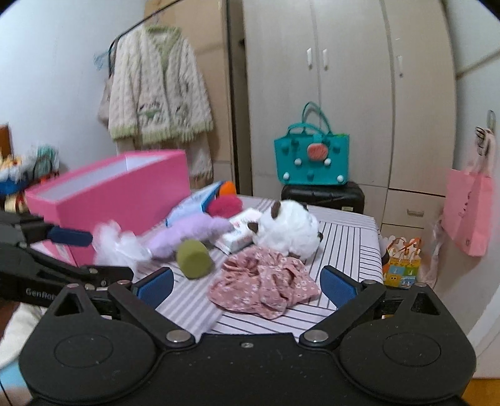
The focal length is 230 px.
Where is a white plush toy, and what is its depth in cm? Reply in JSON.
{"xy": [287, 229], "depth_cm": 25.1}
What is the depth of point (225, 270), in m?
0.234
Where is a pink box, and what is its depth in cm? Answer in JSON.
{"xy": [134, 189], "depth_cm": 33.0}
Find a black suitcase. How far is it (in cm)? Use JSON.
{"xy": [347, 198], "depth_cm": 85.3}
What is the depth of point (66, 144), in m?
1.093
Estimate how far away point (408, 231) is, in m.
0.994
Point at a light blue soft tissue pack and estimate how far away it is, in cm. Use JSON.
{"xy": [197, 203], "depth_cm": 36.8}
